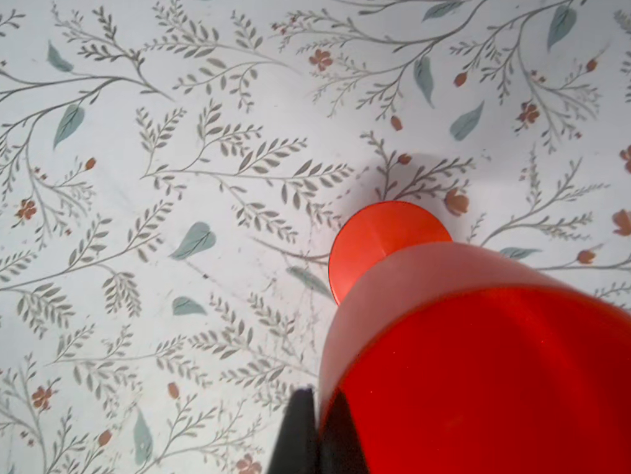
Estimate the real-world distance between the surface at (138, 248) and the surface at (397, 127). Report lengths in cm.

My estimate is 18.8cm.

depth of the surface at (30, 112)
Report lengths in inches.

It's about 11.2in away.

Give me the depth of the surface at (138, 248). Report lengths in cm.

28.2cm or so.

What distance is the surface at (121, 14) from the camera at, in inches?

Somewhere near 11.1in.

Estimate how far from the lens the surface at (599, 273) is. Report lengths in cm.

Somewhere near 26.8cm.

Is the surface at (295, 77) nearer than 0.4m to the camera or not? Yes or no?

Yes.

